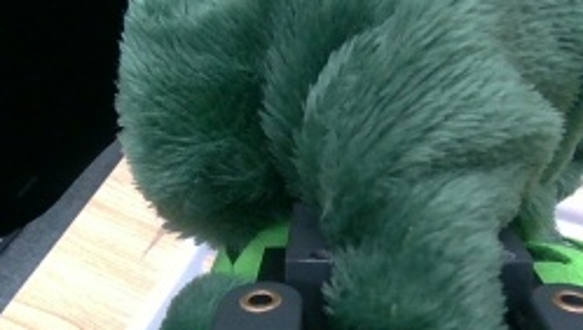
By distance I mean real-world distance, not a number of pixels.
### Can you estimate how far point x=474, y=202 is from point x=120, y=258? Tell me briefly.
The straight-line distance between point x=120, y=258 and point x=474, y=202 is 11.9 inches.

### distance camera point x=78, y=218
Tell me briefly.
The camera is separated from point x=78, y=218 by 14.5 inches.

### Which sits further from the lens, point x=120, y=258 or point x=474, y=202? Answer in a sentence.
From the camera's viewpoint, the farther of point x=474, y=202 and point x=120, y=258 is point x=120, y=258.

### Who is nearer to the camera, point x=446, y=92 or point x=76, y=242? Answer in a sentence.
Looking at point x=446, y=92 and point x=76, y=242, the camera sits closer to point x=446, y=92.

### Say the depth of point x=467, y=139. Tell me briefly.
From the lens, point x=467, y=139 is about 2.7 inches away.

